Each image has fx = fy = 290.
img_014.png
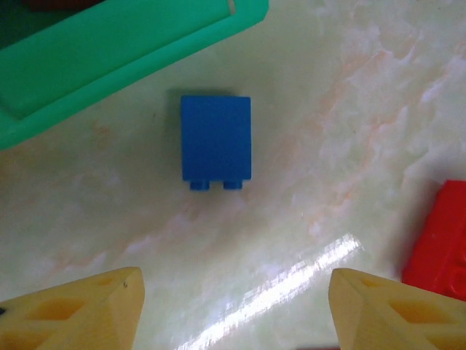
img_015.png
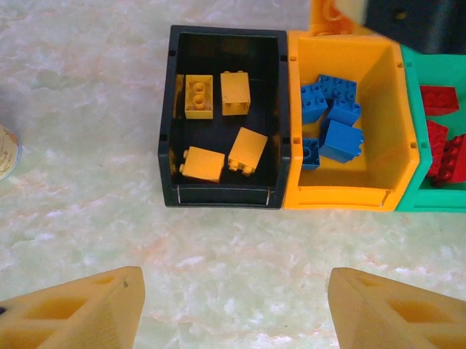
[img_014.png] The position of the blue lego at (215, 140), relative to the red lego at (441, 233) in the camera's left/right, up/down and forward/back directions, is 4 in left, 2 in up and 1 in back.
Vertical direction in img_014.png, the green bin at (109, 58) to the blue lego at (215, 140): down.
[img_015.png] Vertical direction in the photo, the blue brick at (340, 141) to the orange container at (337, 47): up.
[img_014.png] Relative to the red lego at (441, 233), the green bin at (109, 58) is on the left in the image.
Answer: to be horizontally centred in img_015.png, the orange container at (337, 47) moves left.
